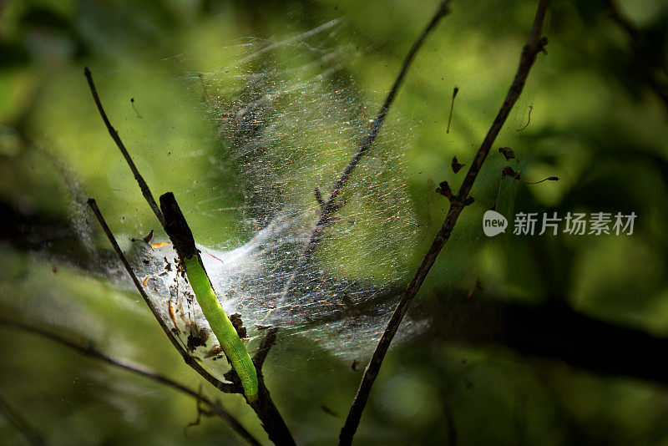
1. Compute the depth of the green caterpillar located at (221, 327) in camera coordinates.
Somewhere near 13.5 centimetres.
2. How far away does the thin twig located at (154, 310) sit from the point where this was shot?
It's roughly 14.3 centimetres from the lens.
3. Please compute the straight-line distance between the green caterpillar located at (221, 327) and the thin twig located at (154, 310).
About 2.2 centimetres, straight-line.
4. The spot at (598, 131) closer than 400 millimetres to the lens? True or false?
true
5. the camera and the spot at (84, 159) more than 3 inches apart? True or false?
true
